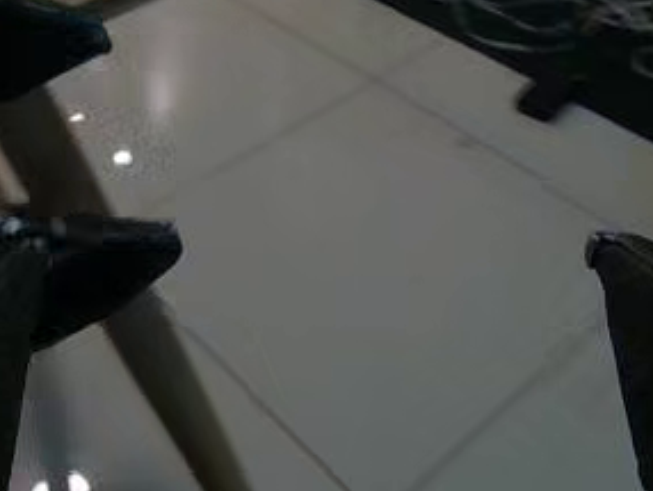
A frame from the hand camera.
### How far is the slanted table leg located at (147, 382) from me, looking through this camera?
~0.698 meters.

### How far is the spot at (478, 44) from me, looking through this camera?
~1.496 meters.

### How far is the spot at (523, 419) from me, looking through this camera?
~1.034 meters.

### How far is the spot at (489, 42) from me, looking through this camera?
~1.494 meters.

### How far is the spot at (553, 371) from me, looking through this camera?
~1.071 meters.

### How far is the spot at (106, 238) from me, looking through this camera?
~0.169 meters.

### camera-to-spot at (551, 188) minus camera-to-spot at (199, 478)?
~0.464 meters.

